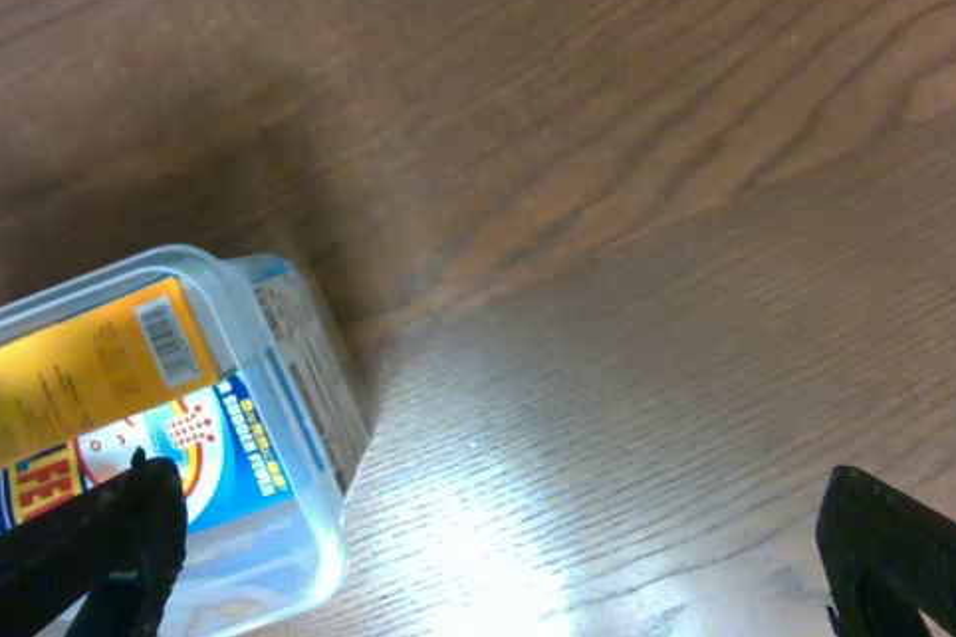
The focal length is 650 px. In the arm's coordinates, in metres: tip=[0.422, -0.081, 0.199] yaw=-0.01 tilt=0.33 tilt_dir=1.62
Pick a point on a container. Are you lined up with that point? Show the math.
Container: at (264, 439)
Spot straight below the gripper: (510, 308)
Gap right in the image ≈ -0.095 m
Gap up in the image ≈ -0.044 m
Image right, in the arm's axes = (cos(yaw), sin(yaw)) = (cos(-0.01), sin(-0.01)) = (1.000, -0.010)
Image up, in the arm's axes = (-sin(yaw), cos(yaw)) = (0.010, 1.000)
Move = gap right · image right + gap up · image up = -0.095 · (1.000, -0.010) + (-0.044) · (0.010, 1.000) = (-0.095, -0.043) m
Goal = tip + move = (0.422, -0.081) + (-0.095, -0.043) = (0.327, -0.124) m
Length of the move = √((-0.095)² + (-0.043)²) = 0.104 m
Lined up (within 0.02 m)? 0.104 ≥ 0.02, so no
